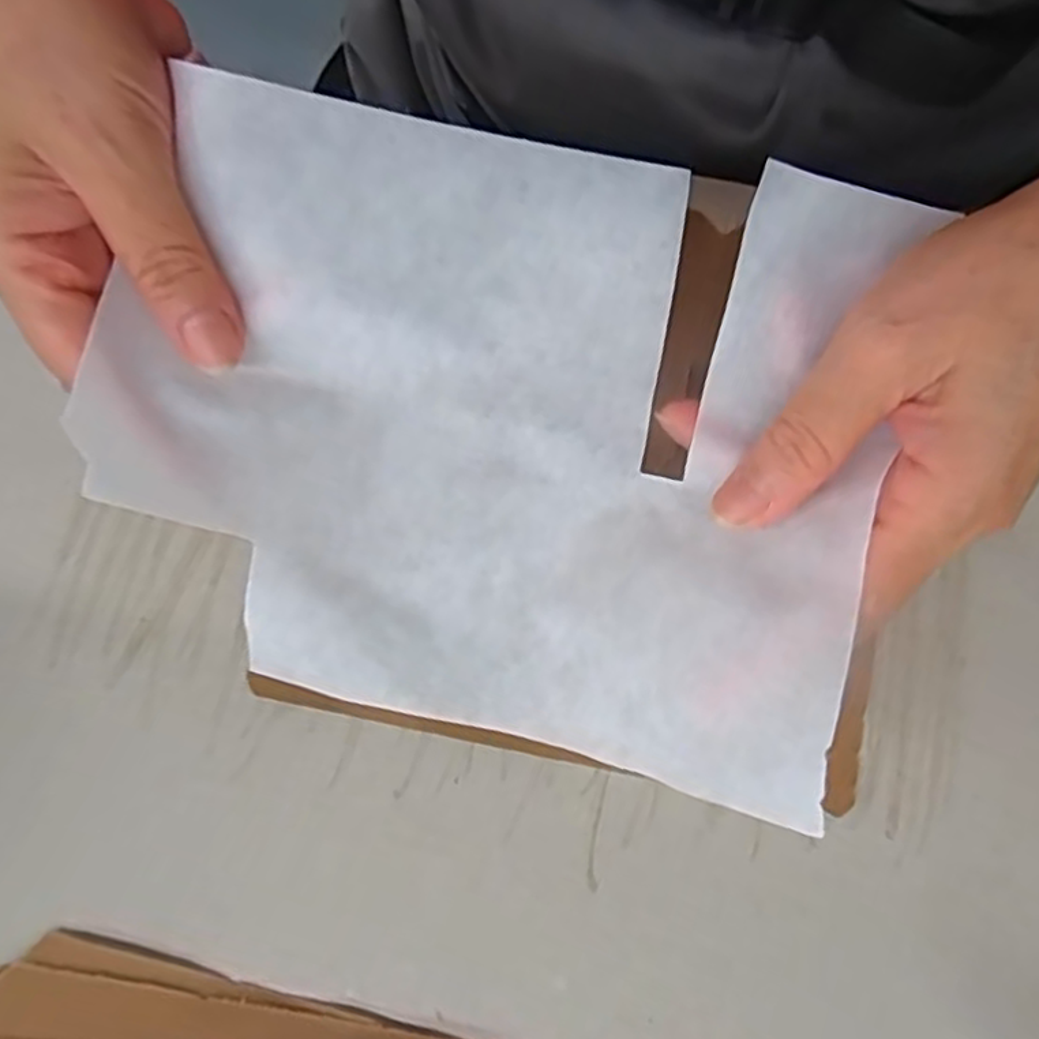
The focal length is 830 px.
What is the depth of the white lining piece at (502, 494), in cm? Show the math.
Edges: (76, 369), (872, 534)
Actual size ≈ 23.4 cm
Apparent size = √((872 - 76)² + (534 - 369)²) = 813 px
Distance = focal length · actual size / apparent size = 830 · 23.4 / 813 = 23.9 cm
